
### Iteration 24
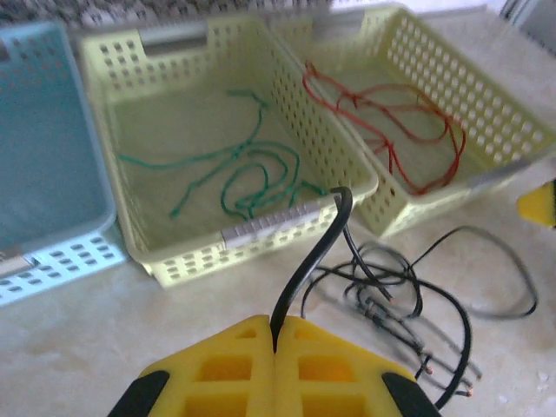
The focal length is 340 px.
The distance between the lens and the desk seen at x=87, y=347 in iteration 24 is 27.6 centimetres.

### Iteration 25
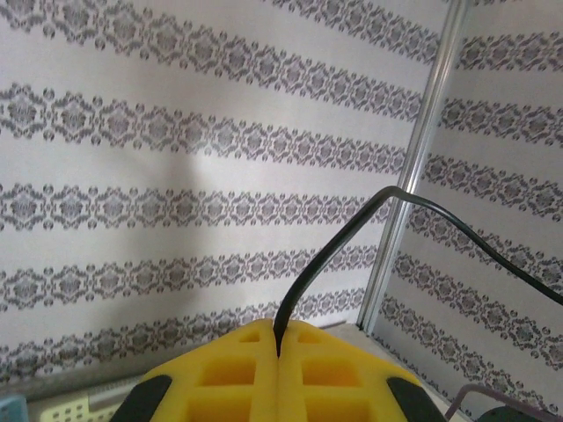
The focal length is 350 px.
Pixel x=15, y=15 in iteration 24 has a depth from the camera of 43.3 centimetres.
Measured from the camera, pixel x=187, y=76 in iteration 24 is 44.6 centimetres away.
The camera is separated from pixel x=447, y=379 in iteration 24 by 28.6 centimetres.
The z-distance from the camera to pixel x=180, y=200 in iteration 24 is 35.7 centimetres.
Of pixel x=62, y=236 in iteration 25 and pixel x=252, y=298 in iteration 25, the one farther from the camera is pixel x=252, y=298 in iteration 25.
